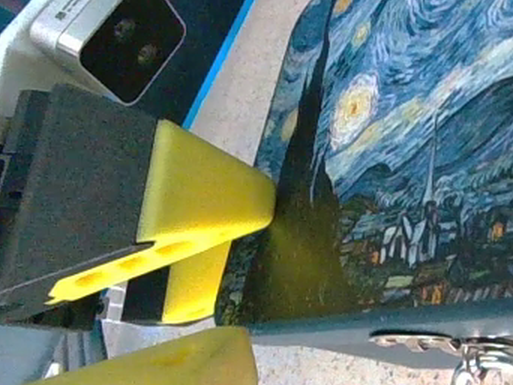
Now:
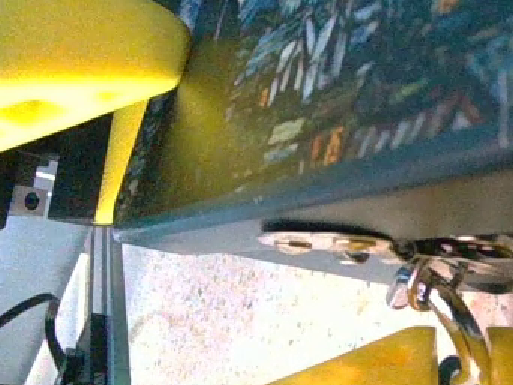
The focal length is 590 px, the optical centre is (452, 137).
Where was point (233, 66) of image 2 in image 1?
[337, 228]
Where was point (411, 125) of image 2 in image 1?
[483, 291]
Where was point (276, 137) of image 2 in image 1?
[391, 283]
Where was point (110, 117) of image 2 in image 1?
hidden
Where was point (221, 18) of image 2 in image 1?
[312, 186]
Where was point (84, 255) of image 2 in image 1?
[56, 364]
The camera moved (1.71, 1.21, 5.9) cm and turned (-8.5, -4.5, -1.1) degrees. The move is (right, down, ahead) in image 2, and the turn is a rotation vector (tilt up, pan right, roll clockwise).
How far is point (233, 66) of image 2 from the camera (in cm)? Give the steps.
Match in image 1: (337, 228)
Lens distortion: small
Corrected for the turn = (337, 228) rotated by (8.5, 4.5, 1.1) degrees = (385, 137)
Parallax in x = 385 - 233 = 152 px
Pixels from centre = 385 - 452 = -67 px
Depth = (focal length * move right - pixels from centre * move ahead) / parallax = (590 * 1.71 - (-67) * 5.9) / 152 = (1008.9 - (-395.3)) / 152 = 1404.2 / 152 = 9.2 cm
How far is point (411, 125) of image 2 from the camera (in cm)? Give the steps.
Match in image 1: (483, 291)
Lens distortion: small
Corrected for the turn = (483, 291) rotated by (8.5, 4.5, 1.1) degrees = (526, 202)
Parallax in x = 526 - 411 = 115 px
Pixels from centre = 526 - 452 = 74 px
Depth = (focal length * move right - pixels from centre * move ahead) / parallax = (590 * 1.71 - 74 * 5.9) / 115 = (1008.9 - 436.6) / 115 = 572.3 / 115 = 5.0 cm
